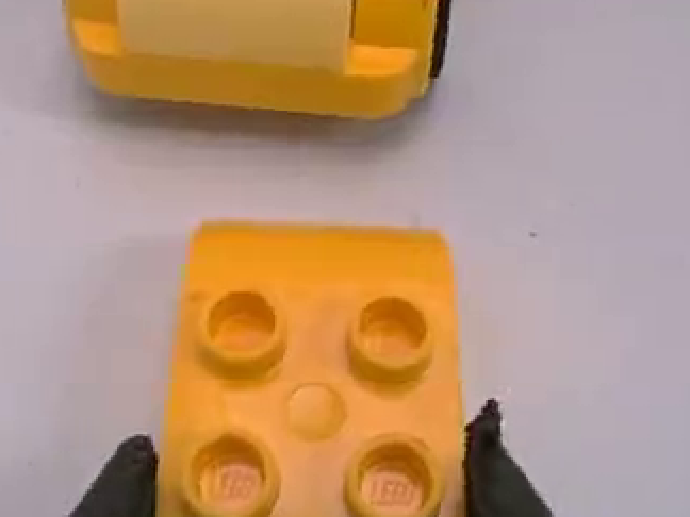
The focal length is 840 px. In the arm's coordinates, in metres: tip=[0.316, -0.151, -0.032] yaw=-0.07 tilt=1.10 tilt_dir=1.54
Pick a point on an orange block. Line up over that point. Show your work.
Orange block: pixel (318, 341)
Spot straight below the gripper: (309, 488)
Offset right in the image ≈ 0.002 m
Offset up in the image ≈ 0.012 m
Image right, in the arm's axes = (cos(yaw), sin(yaw)) = (cos(-0.07), sin(-0.07)) = (0.998, -0.070)
Image up, in the arm's axes = (-sin(yaw), cos(yaw)) = (0.070, 0.998)
Move = offset right × image right + offset up × image up = 0.002 × (0.998, -0.070) + 0.012 × (0.070, 0.998) = (0.003, 0.012) m
Target = tip + move = (0.316, -0.151) + (0.003, 0.012) = (0.319, -0.139) m
Length of the move = √(0.003² + 0.012²) = 0.012 m
Already lined up (within 0.02 m)? 0.012 < 0.02, so yes
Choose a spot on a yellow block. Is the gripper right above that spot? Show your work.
Yellow block: pixel (318, 405)
Spot straight below the gripper: (309, 488)
Offset right in the image ≈ 0.003 m
Offset up in the image ≈ 0.005 m
Image right, in the arm's axes = (cos(yaw), sin(yaw)) = (cos(-0.07), sin(-0.07)) = (0.998, -0.070)
Image up, in the arm's axes = (-sin(yaw), cos(yaw)) = (0.070, 0.998)
Move = offset right × image right + offset up × image up = 0.003 × (0.998, -0.070) + 0.005 × (0.070, 0.998) = (0.003, 0.005) m
Target = tip + move = (0.316, -0.151) + (0.003, 0.005) = (0.319, -0.146) m
Length of the move = √(0.003² + 0.005²) = 0.006 m
Lined up (within 0.02 m)? 0.006 < 0.02, so yes
